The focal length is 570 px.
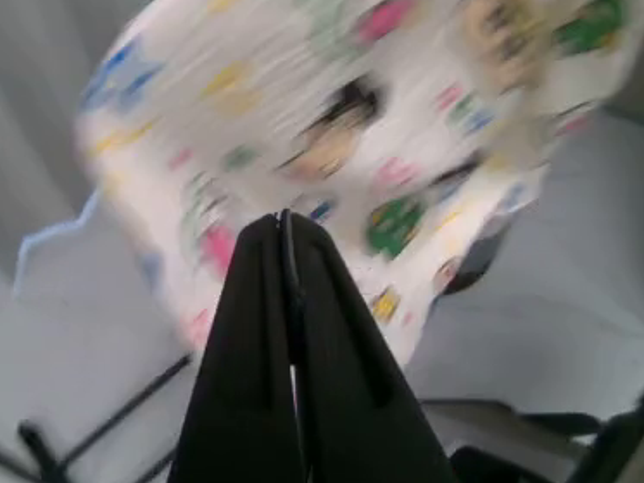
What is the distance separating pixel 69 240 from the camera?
138.6 centimetres

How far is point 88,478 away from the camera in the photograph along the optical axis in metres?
1.020

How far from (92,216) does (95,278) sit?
7.91 inches

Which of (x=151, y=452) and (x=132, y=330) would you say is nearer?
(x=151, y=452)

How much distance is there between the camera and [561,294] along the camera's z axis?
1.285 meters

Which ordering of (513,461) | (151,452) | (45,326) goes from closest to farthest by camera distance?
(513,461) < (151,452) < (45,326)

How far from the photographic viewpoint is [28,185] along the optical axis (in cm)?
126.7

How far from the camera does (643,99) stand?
1.560m

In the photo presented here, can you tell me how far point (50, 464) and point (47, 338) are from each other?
0.313m

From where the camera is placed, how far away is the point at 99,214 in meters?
1.428

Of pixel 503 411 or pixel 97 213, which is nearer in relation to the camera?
pixel 503 411

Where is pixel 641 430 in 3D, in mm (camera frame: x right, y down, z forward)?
(196, 118, 381)

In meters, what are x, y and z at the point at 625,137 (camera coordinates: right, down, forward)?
(0.763, -0.266, 1.565)

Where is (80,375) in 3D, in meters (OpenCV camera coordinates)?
(-0.534, 0.298, 1.170)

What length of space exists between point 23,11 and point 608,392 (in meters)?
1.365

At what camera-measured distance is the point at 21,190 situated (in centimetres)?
126.4

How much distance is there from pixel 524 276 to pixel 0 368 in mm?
1193

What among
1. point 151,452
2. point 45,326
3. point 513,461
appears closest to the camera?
point 513,461

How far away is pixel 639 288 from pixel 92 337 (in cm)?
119.8

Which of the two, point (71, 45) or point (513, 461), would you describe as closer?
point (513, 461)

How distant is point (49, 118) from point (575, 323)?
1229 mm

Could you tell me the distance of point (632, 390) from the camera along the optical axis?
114.8 cm

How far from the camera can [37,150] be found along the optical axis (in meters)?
1.230
